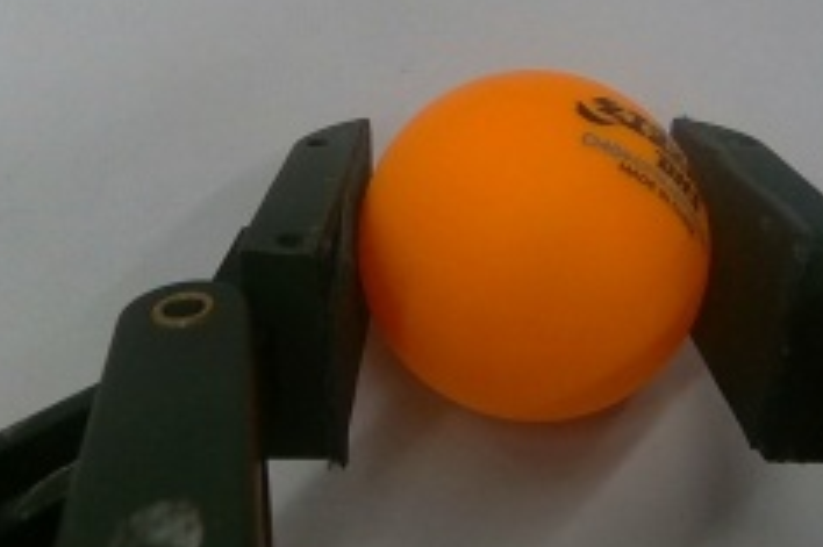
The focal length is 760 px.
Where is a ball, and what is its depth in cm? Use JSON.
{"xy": [535, 242], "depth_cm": 6.5}
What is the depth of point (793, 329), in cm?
7.2
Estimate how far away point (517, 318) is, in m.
0.067
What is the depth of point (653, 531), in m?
0.093
